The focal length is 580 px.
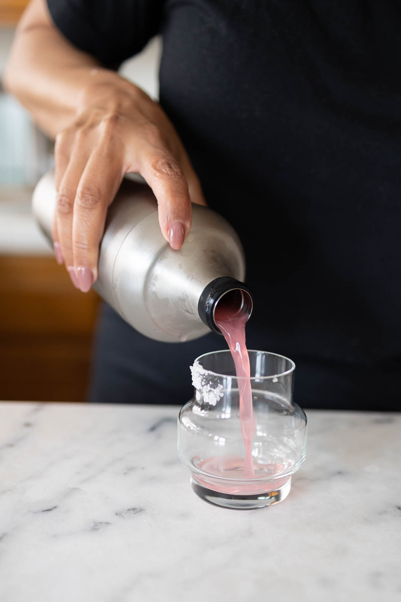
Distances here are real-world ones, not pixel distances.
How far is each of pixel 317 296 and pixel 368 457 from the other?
0.84 feet

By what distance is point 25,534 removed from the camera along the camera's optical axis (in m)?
0.50

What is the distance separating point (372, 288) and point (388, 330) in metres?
0.07

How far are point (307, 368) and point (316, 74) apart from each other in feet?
1.33

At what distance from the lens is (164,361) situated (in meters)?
0.89

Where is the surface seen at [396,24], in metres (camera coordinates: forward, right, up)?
(0.73, 0.25, 0.35)

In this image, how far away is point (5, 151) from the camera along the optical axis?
2633 millimetres

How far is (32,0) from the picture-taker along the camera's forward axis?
3.13 ft

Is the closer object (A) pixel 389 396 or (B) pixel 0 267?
(A) pixel 389 396

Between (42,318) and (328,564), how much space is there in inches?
70.1

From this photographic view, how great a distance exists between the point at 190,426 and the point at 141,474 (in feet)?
0.28

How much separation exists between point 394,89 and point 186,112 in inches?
10.9

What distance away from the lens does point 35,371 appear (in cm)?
215

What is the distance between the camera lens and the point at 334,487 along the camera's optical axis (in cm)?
59

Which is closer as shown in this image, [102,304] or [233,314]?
[233,314]

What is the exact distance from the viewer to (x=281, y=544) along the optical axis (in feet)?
1.60

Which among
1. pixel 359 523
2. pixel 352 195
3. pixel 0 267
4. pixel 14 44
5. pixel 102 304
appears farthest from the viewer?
pixel 0 267

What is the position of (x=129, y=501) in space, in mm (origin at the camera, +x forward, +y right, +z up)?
(552, -68, -190)

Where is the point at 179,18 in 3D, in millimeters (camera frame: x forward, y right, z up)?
(803, -29, 391)

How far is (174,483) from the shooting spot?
0.59 metres

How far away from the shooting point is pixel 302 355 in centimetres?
86

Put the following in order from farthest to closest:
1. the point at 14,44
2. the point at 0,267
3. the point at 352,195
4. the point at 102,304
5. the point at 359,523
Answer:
1. the point at 0,267
2. the point at 102,304
3. the point at 14,44
4. the point at 352,195
5. the point at 359,523

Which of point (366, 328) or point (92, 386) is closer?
point (366, 328)
